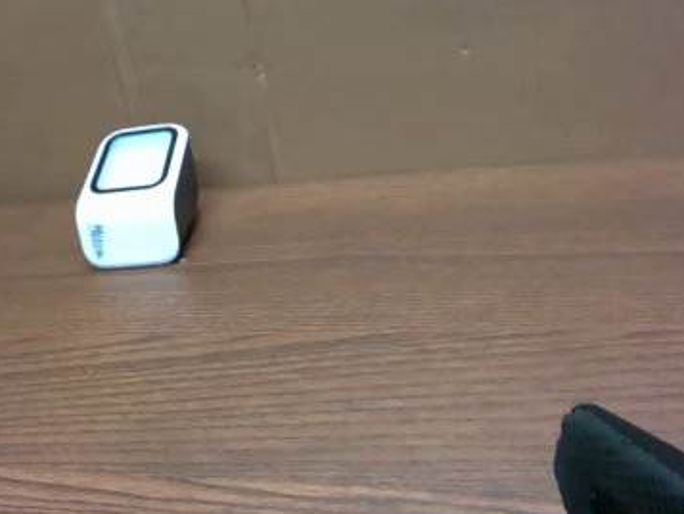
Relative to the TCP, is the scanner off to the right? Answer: no
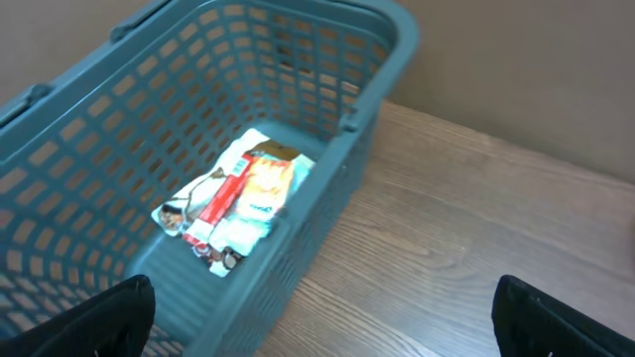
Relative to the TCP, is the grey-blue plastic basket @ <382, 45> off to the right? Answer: yes
